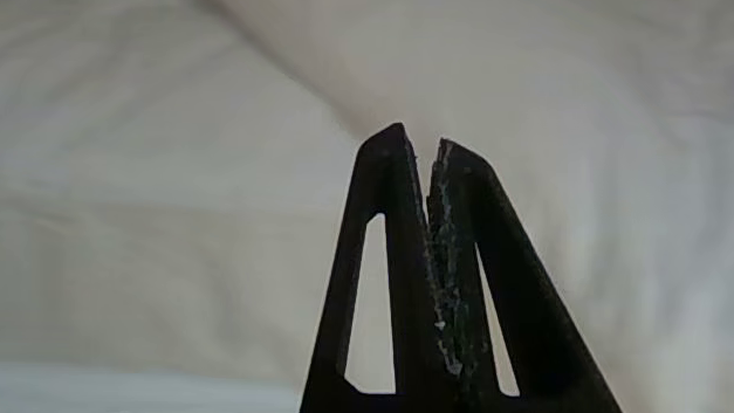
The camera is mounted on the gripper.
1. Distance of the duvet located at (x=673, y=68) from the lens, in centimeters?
About 47.3 cm.
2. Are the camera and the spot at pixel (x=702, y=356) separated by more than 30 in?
No.
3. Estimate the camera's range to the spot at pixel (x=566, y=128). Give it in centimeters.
About 41.2 cm.
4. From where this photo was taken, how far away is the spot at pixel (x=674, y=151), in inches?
About 16.4 in.
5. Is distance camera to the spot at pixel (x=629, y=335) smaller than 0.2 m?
No.
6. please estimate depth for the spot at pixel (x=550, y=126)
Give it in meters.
About 0.413 m.
